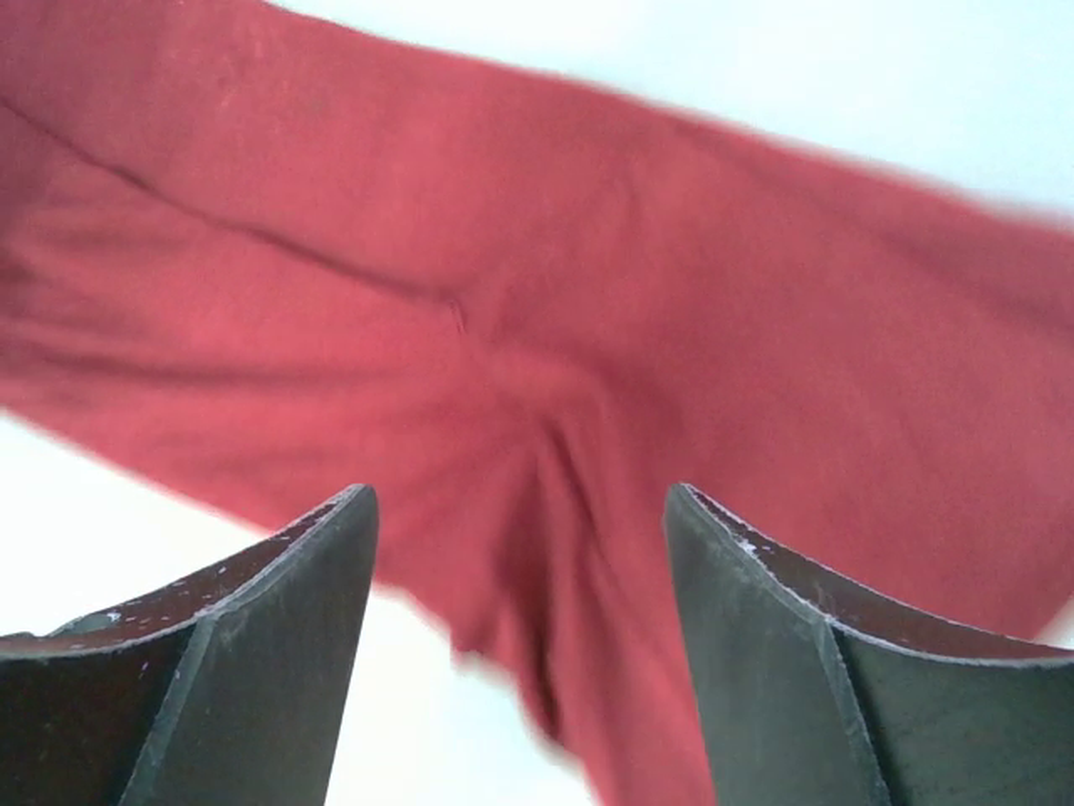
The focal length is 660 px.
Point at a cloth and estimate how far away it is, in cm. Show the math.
Pixel: (314, 256)
Edge pixels: (446, 623), (593, 89)
Apparent size = √((593 − 446)² + (623 − 89)²) = 554 px
True size ≈ 21.1 cm
Distance = focal length × true size ÷ apparent size = 660 × 21.1 ÷ 554 = 25.1 cm
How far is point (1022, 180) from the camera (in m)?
0.22
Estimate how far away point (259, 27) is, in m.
0.27
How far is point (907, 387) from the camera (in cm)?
22.6
